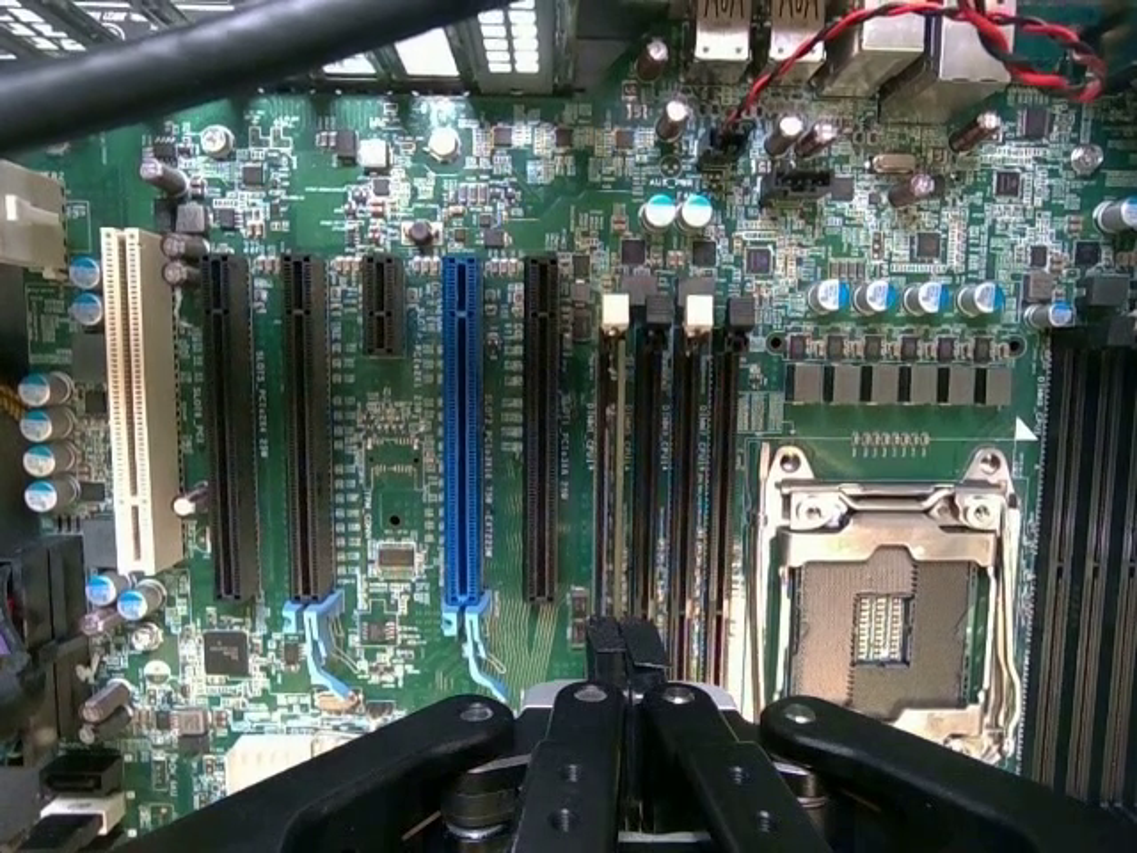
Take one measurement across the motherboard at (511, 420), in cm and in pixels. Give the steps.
True size ≈ 27.1 cm
Endpoints: (34, 456), (1049, 381)
Size in the image = sqrt((1049 - 34)^2 + (456 - 381)^2) = 1018 px
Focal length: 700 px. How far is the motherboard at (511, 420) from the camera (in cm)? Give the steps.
Distance from the camera = focal length * true size / size in the image = 700 * 27.1 / 1018 = 18.6 cm
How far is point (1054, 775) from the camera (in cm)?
20.0
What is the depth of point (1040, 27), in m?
0.12
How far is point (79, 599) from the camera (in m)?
0.19
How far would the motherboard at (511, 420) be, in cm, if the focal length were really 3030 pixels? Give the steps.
Distance from the camera = focal length * true size / size in the image = 3030 * 27.1 / 1018 = 80.7 cm
